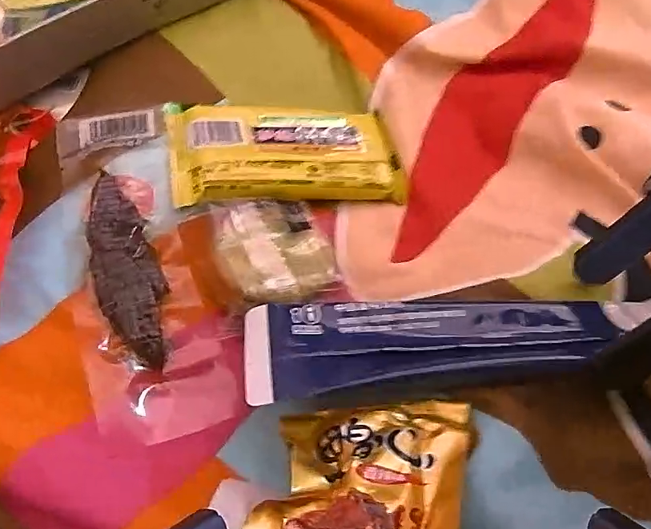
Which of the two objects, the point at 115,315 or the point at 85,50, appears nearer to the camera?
the point at 115,315

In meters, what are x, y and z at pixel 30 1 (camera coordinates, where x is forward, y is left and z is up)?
(0.300, 0.177, 0.161)

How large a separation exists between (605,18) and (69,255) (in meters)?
0.33

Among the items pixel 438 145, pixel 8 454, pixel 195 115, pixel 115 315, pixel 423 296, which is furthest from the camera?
pixel 438 145

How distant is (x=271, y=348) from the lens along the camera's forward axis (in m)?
0.19

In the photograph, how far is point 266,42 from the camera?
0.31 metres

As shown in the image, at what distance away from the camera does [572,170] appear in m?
0.28

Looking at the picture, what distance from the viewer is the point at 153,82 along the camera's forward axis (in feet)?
0.91

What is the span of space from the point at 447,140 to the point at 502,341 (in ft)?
0.48

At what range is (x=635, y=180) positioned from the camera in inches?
10.61

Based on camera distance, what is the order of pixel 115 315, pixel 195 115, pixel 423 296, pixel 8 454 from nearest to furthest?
pixel 8 454, pixel 115 315, pixel 423 296, pixel 195 115

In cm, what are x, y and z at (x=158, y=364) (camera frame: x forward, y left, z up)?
(20.3, 5.9, -3.3)

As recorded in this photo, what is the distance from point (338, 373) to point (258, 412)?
0.04 m

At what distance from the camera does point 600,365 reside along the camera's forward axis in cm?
18.3

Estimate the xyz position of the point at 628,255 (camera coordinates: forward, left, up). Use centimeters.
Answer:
(22.4, -12.3, 0.7)

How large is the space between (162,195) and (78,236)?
0.04m

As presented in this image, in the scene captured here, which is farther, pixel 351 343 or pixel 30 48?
pixel 30 48

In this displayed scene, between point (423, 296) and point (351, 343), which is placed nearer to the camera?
point (351, 343)

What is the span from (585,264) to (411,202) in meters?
0.09

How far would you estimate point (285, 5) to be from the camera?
0.33 metres

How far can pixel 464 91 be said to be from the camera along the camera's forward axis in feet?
1.09

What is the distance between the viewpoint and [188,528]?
0.12 m

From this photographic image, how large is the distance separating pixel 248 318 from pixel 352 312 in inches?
1.39
